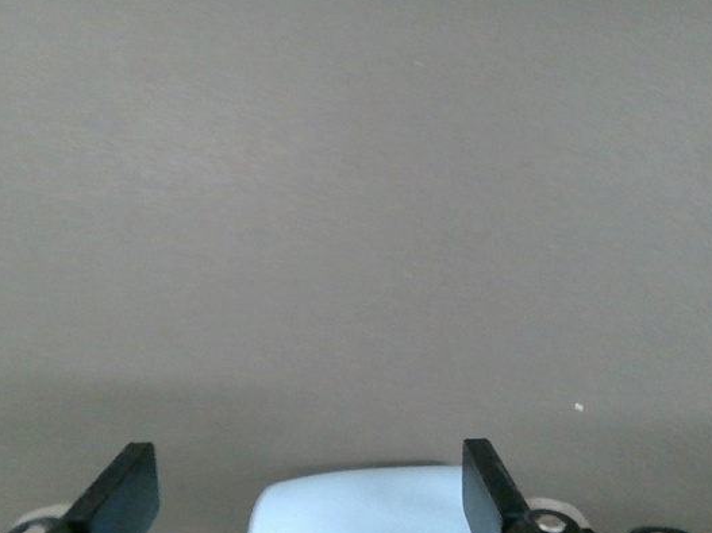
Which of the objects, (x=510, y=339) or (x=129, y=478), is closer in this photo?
(x=129, y=478)

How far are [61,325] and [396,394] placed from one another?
0.700 feet

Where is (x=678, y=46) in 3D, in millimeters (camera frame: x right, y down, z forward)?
(165, -112, 271)

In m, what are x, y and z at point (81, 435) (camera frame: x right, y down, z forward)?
(-0.172, 0.106, 0.320)

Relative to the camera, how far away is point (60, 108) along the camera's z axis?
32.6 cm

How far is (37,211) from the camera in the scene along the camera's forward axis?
1.073ft

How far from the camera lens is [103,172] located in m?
0.320

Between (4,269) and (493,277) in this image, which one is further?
(4,269)

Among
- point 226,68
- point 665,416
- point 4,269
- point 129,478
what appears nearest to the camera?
point 129,478

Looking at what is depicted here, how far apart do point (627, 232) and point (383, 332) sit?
13.8 centimetres

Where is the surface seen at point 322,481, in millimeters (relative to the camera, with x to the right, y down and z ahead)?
(-18, 117, 282)

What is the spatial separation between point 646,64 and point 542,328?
0.147 metres

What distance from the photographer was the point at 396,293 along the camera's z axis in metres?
0.291

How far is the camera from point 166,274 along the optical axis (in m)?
0.312

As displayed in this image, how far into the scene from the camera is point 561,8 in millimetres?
280

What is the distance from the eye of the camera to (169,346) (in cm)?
31.1

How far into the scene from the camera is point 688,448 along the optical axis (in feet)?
0.873

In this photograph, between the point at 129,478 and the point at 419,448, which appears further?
the point at 419,448

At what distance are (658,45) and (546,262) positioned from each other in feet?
0.409

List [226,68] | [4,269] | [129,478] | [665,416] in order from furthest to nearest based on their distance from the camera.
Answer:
[4,269]
[226,68]
[665,416]
[129,478]

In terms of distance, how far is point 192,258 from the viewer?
310 mm

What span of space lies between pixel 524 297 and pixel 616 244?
5.4cm

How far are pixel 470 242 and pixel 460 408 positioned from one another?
0.297ft
